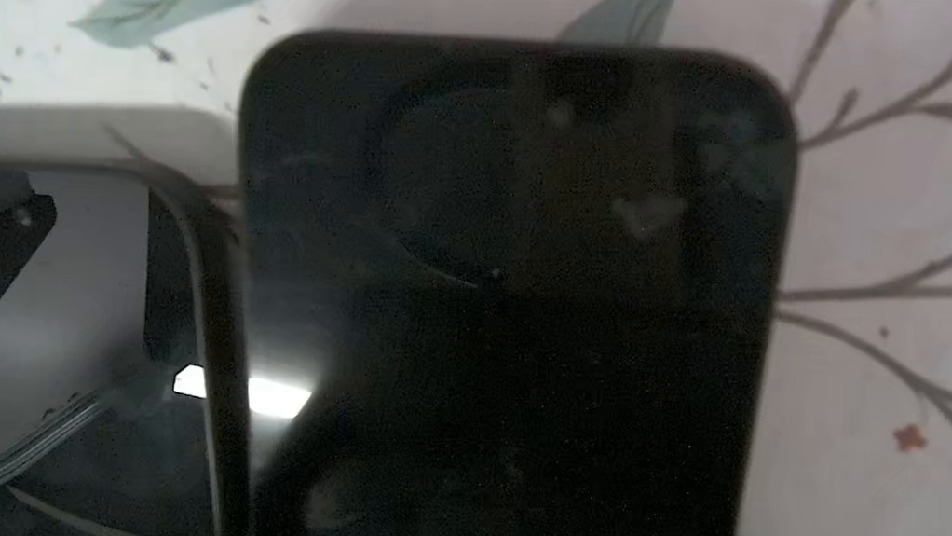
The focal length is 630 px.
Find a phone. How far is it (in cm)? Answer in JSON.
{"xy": [518, 213], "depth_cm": 7.9}
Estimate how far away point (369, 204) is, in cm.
8.2
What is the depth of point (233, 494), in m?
0.10
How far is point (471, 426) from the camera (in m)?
0.09
